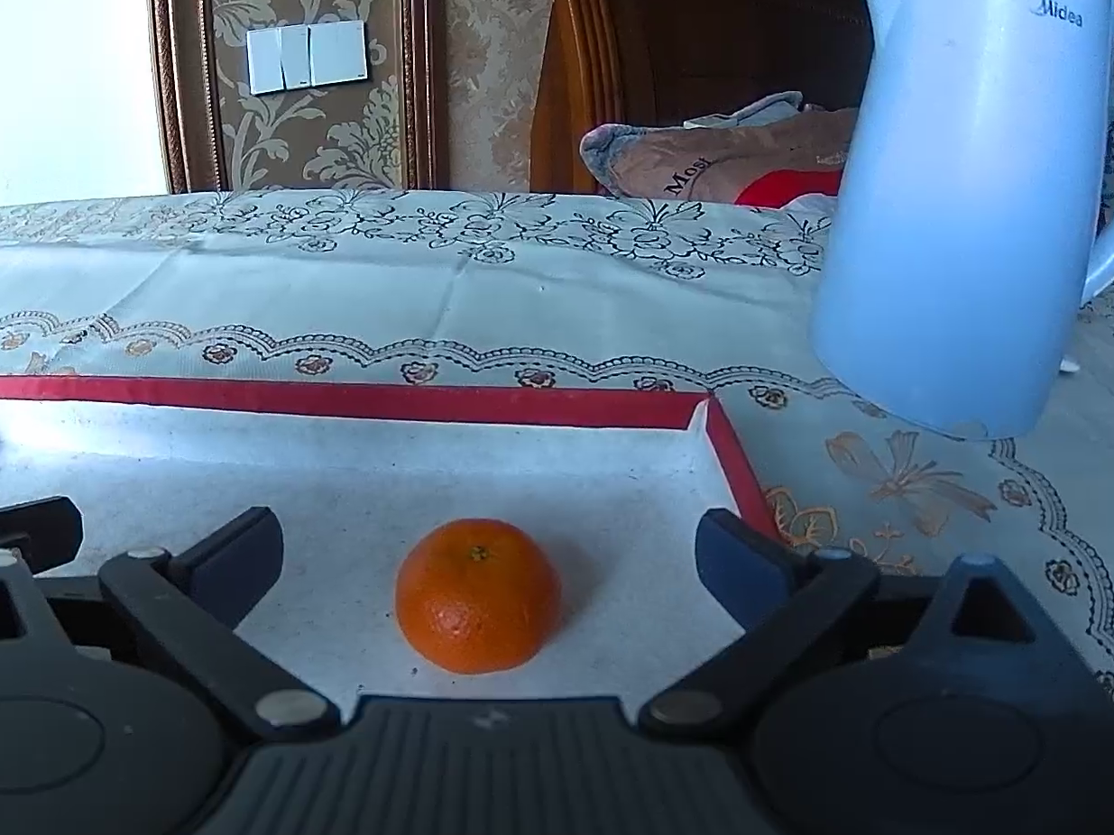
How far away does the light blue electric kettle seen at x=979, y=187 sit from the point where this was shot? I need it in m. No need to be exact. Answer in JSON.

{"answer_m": 0.22}

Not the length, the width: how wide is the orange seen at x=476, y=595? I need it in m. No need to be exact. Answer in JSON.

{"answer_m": 0.04}

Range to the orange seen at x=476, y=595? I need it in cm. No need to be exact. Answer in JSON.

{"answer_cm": 16}

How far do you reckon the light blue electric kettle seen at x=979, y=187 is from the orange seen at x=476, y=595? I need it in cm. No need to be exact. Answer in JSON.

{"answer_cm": 26}

